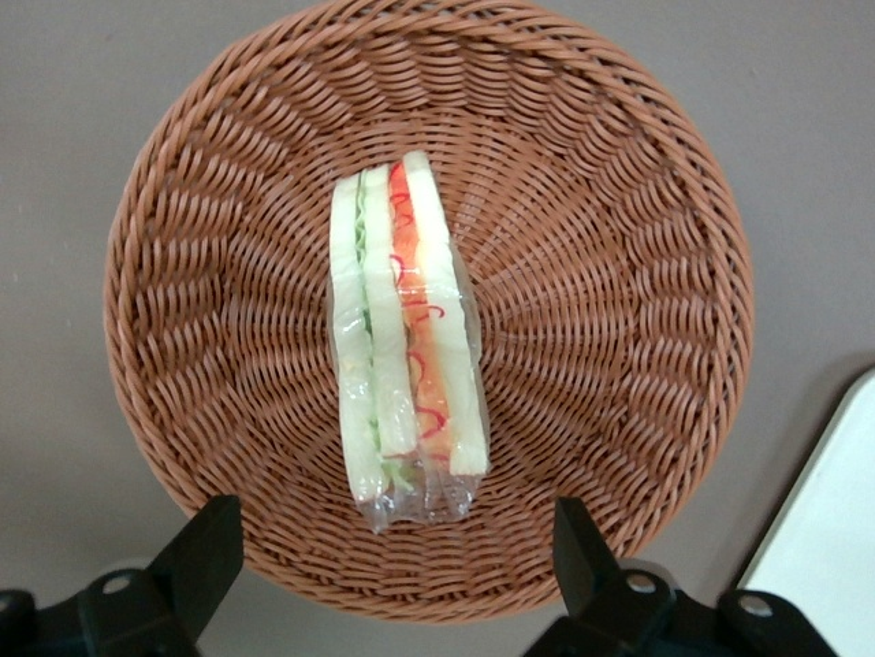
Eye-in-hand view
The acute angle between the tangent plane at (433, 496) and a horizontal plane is 14°.
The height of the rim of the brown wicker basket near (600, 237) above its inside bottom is 4.7 cm.
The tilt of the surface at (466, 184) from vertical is 87°.
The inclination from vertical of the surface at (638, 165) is 24°.
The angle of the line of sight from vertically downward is 12°.
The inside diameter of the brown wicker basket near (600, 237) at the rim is 27.6 cm.
